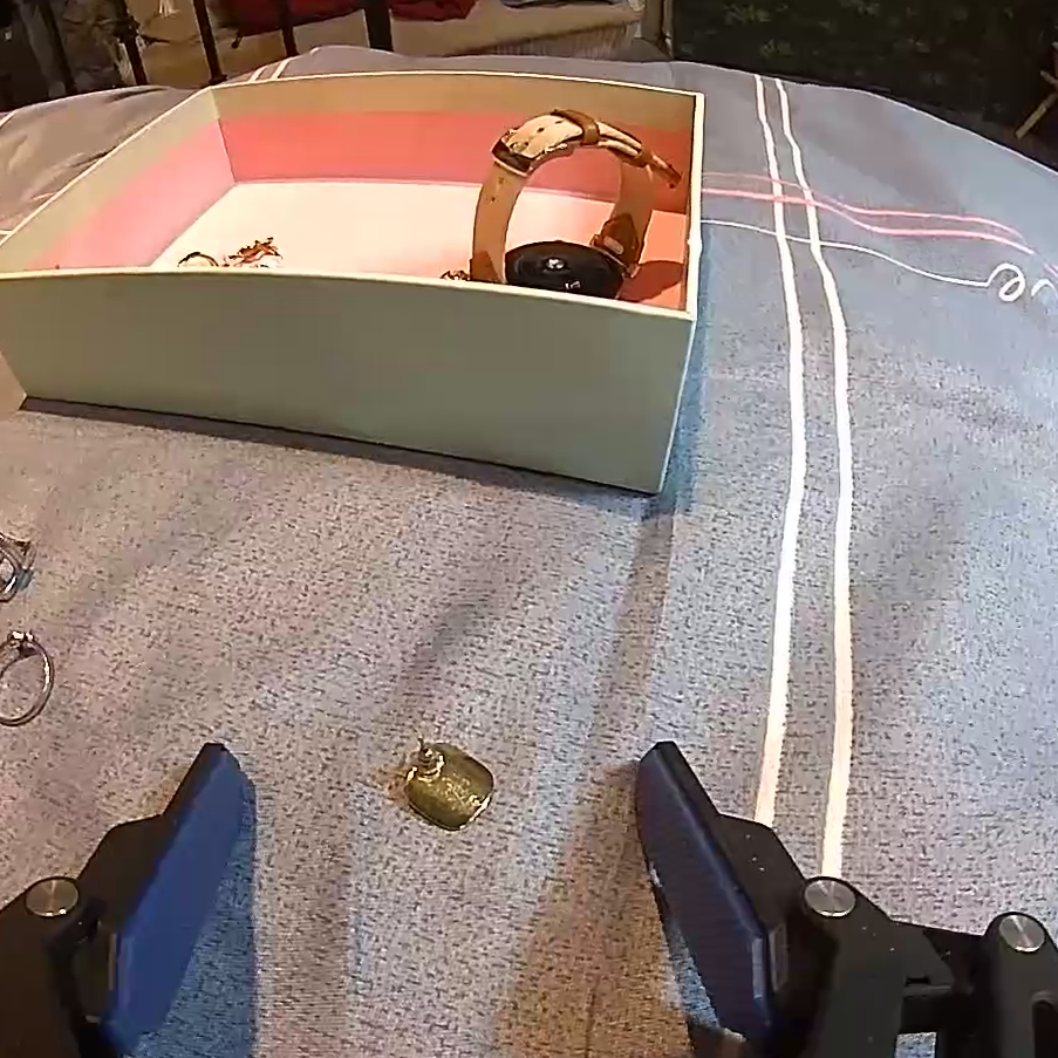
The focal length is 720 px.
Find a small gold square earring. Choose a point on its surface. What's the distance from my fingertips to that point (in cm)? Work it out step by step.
Where the fingertips would meet: at (437, 764), depth ~ 12.9 cm
Small gold square earring: at (450, 800), depth ~ 11.7 cm
Ahead = object depth - fingertip depth = 11.7 - 12.9 = -1.2 cm
Right of the fingertips ~ 0.2 cm
Down from the fingertips ~ 0.3 cm
Total distance = sqrt(ahead**2 + right**2 + down**2) = sqrt((-1.2)**2 + 0.2**2 + 0.3**2) = 1.3 cm
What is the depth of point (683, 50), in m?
1.751
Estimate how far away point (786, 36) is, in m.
1.623
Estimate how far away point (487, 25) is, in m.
1.083
